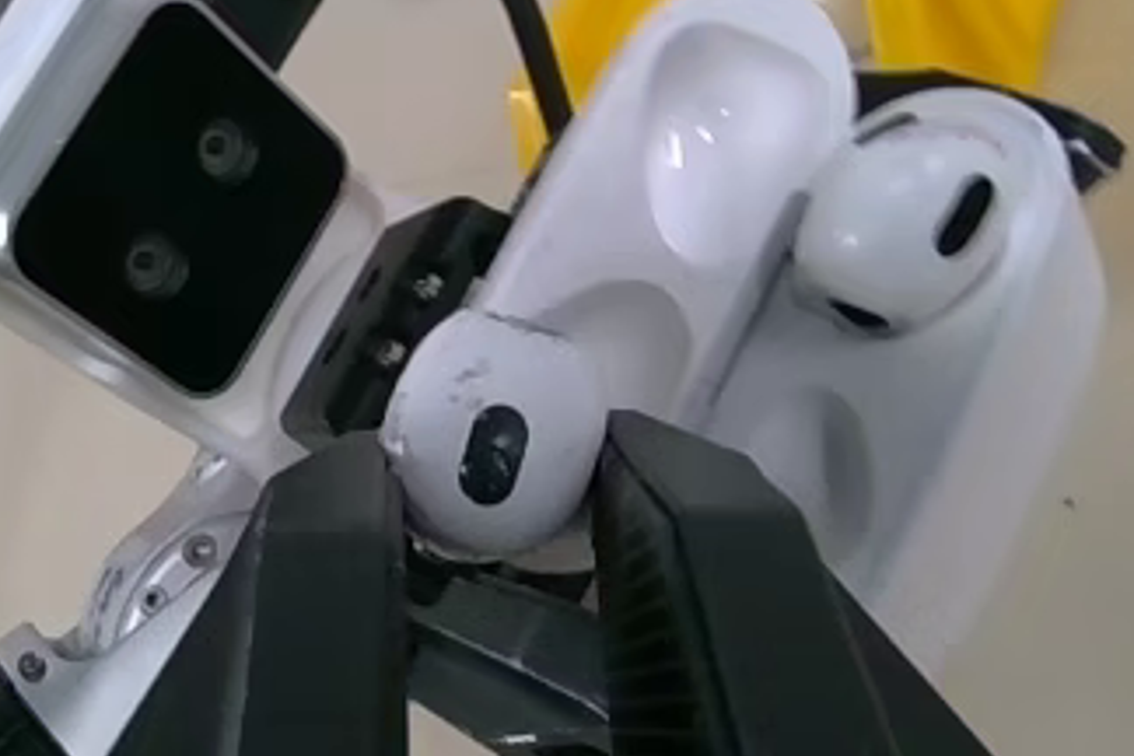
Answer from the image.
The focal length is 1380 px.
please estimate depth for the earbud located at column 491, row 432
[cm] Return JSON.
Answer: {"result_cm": 9.9}
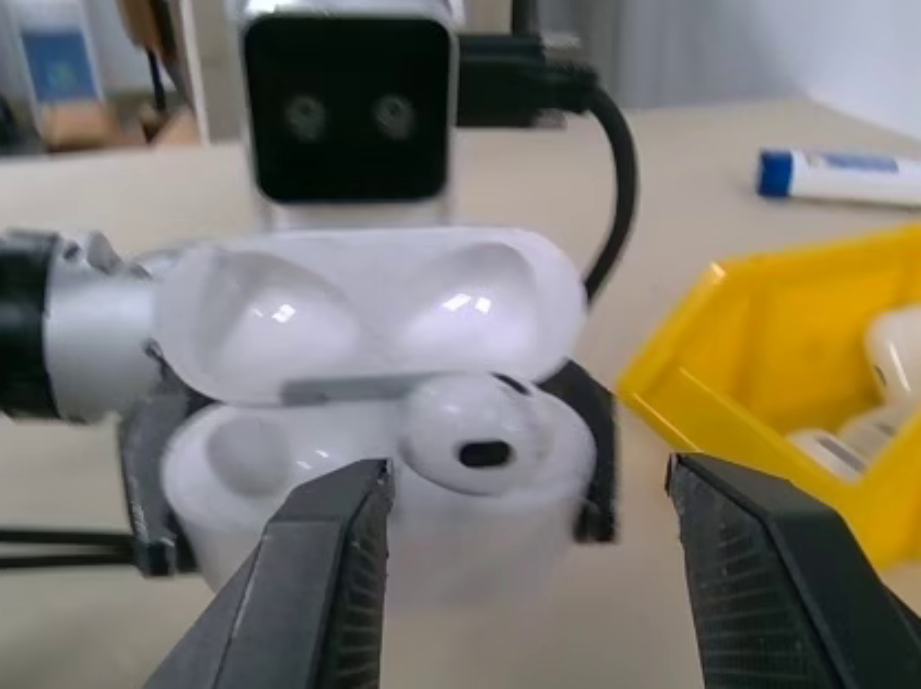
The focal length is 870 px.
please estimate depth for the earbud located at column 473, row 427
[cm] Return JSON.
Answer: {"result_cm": 11.7}
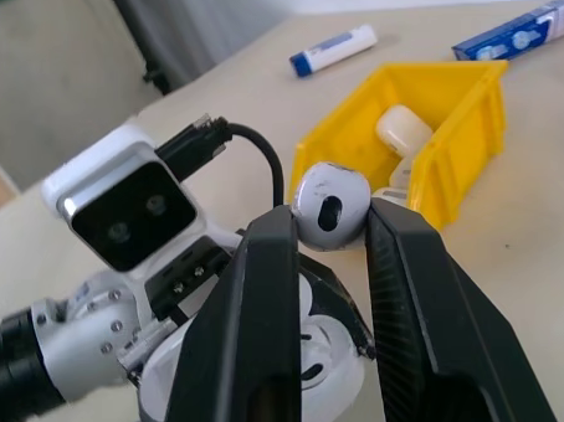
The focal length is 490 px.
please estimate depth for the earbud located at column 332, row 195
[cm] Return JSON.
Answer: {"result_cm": 9.9}
